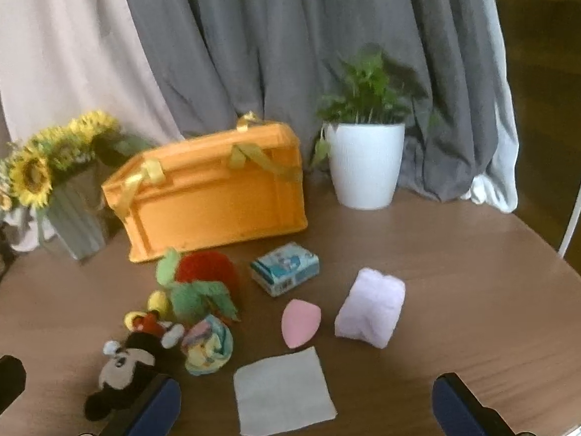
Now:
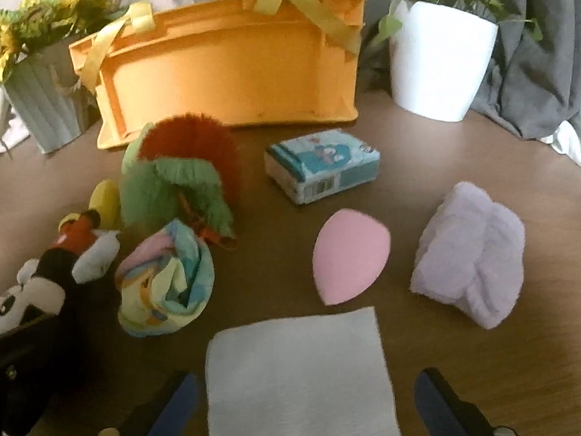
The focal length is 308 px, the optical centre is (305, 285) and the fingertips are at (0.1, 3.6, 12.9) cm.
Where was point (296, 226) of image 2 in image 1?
[272, 309]
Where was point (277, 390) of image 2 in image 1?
[270, 390]
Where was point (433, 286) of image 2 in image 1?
[345, 332]
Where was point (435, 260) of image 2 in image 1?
[343, 318]
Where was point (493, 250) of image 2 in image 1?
[378, 306]
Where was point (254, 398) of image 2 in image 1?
[259, 395]
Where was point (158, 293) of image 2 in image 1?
[210, 350]
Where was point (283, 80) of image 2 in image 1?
[255, 210]
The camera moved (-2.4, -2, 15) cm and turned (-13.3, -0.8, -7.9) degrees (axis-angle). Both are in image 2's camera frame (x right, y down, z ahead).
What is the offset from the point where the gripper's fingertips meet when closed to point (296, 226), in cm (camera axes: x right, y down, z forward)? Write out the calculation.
Match in image 1: (272, 309)
Lens distortion: small
Corrected for the turn = (272, 309) rotated by (13.3, 0.8, 7.9) degrees = (278, 233)
Disparity in x = 278 - 296 = -18 px
Pixels from centre = 278 - 305 = -27 px
Depth = (focal length · move right - pixels from centre · move ahead) / disparity = (308 · (-2.4) - (-27) · 15) / (-18) = (-739.2 - (-405)) / (-18) = -334.2 / (-18) = 18.6 cm
Right of the camera = (x - centre x) · depth / focal length = (296 - 305) · 18.6 / 308 = -0.5 cm
Down from the camera = (y - centre y) · depth / focal length = (226 - 285) · 18.6 / 308 = -3.6 cm
From the fingertips = (right, down, depth) - fingertips = (-0.5, -3.6, 18.6) - (0.1, 3.6, 12.9) = (-0.6, -7.2, 5.7) cm
Between the fingers? no
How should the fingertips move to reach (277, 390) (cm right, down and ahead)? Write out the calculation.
Match in image 1: (270, 390)
Lens distortion: small
Corrected for the turn = (270, 390) rotated by (13.3, 0.8, 7.9) degrees = (267, 310)
Disparity in y = 310 - 390 = -80 px
Pixels from centre = 310 - 285 = 25 px
Depth = (focal length · move down - pixels from centre · move ahead) / disparity = (308 · (-2) - 25 · 15) / (-80) = (-616 - 375) / (-80) = -991 / (-80) = 12.4 cm
Right of the camera ≈ -1.2 cm
Down from the camera ≈ 4.4 cm
From the fingertips = (right, down, depth) - fingertips = (-1.2, 4.4, 12.4) - (0.1, 3.6, 12.9) = (-1.3, 0.8, -0.5) cm
Between the fingers? yes
